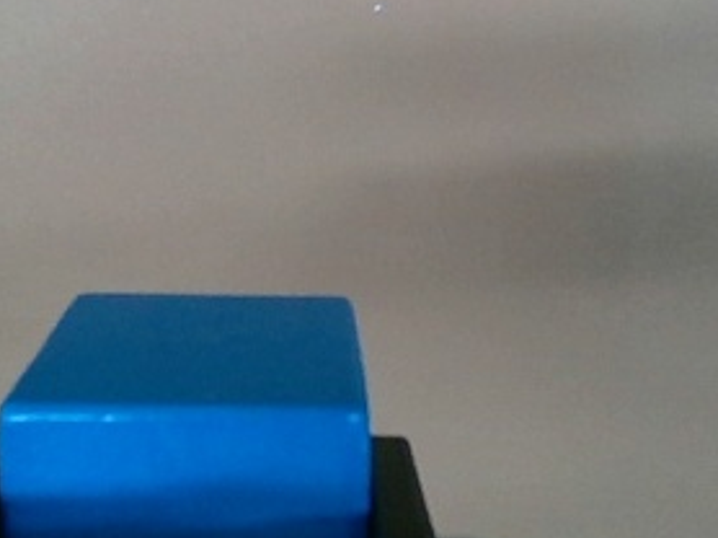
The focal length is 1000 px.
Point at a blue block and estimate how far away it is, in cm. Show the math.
Pixel: (187, 441)
Endpoints: (3, 518), (365, 518)
Span in the image = 365 - 3 = 362 px
True span ≈ 4.8 cm
Distance = focal length * true span / span in the image = 1000 * 4.8 / 362 = 13.3 cm
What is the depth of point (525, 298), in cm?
45.3
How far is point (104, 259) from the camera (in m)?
0.454
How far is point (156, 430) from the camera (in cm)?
13.2
